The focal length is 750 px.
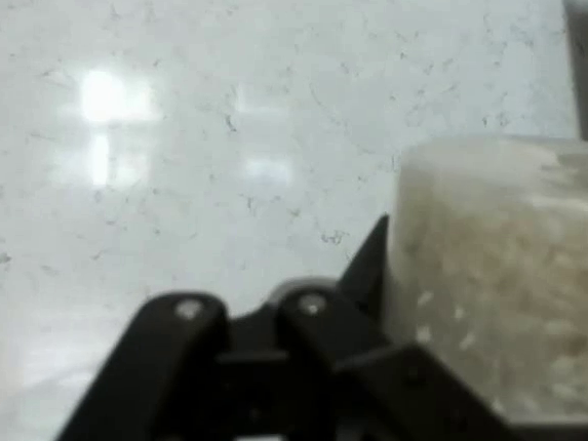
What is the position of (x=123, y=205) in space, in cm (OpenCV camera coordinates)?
(-10.4, -1.0, 48.1)

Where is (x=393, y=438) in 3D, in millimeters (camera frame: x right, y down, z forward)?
(12, 25, 87)

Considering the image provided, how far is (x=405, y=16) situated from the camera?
1.776ft

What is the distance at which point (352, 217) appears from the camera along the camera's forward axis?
0.505 m

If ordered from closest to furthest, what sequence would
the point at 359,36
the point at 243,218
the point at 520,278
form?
1. the point at 520,278
2. the point at 243,218
3. the point at 359,36

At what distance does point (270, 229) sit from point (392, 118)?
4.65 inches

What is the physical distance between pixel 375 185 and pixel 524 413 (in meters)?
0.399

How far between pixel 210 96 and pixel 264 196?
0.076m

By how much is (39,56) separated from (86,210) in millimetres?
104

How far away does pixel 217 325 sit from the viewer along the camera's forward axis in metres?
0.121

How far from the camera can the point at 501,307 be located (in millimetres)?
117

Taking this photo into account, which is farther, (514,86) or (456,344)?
(514,86)

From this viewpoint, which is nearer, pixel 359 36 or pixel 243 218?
pixel 243 218

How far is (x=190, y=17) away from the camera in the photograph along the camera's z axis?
1.677 feet

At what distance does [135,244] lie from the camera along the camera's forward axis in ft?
1.571

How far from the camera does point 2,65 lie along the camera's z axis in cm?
48.3

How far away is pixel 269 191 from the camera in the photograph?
0.500m
